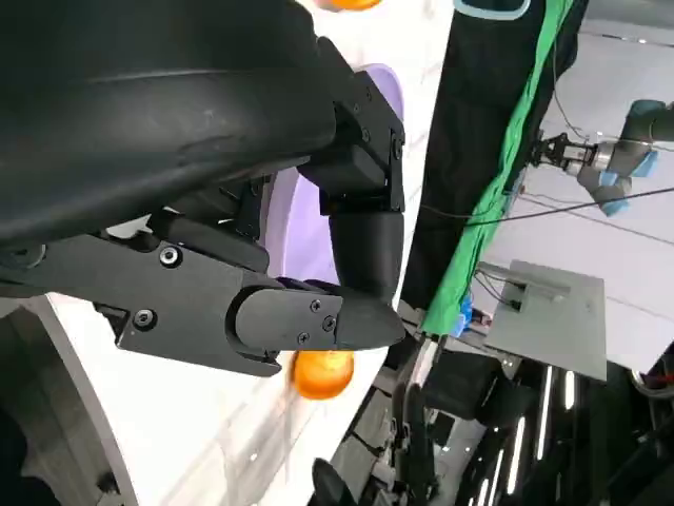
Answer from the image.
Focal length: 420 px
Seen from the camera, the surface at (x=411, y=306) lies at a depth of 103.9 cm.
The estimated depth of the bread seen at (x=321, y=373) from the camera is 42.0 cm.
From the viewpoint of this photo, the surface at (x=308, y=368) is 41.3 cm away.
